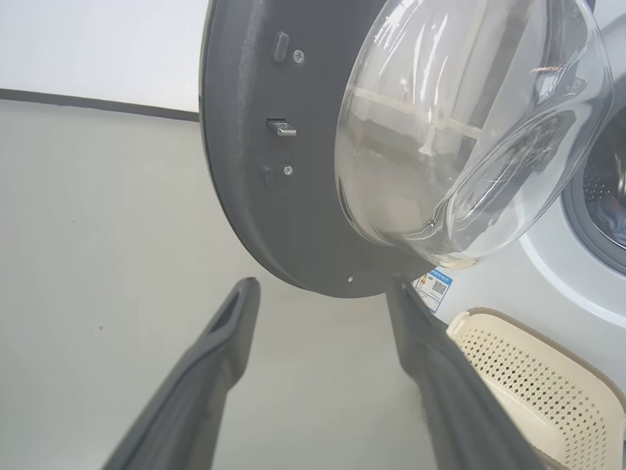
Can you tell how far the spot at pixel column 581, row 364 is from the camera in mm? Answer in JSON.
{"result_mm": 496}
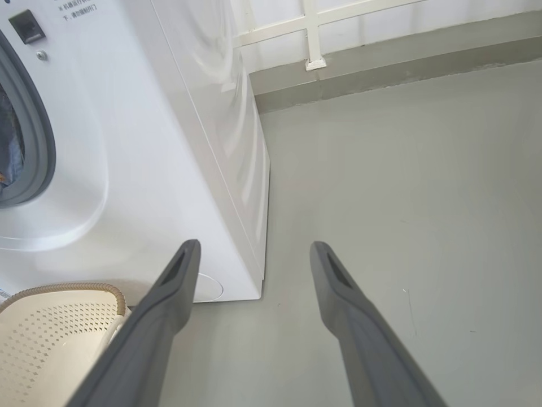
Can you tell how far the spot at pixel column 485, row 204 is from the camera in mm? Answer in JSON.
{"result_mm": 506}
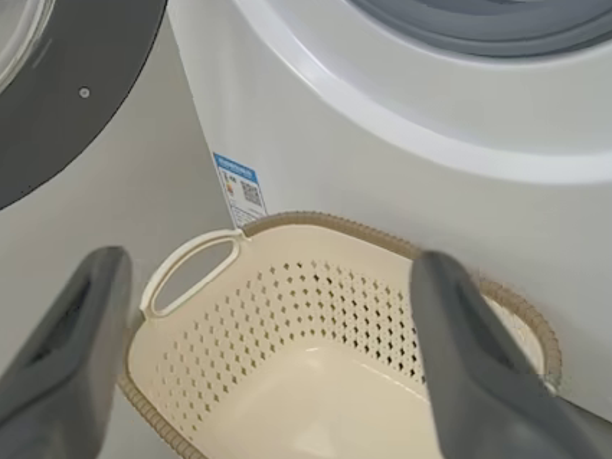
Can you tell how far the spot at pixel column 196, row 307 is from the camera in mm? Answer in JSON.
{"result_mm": 581}
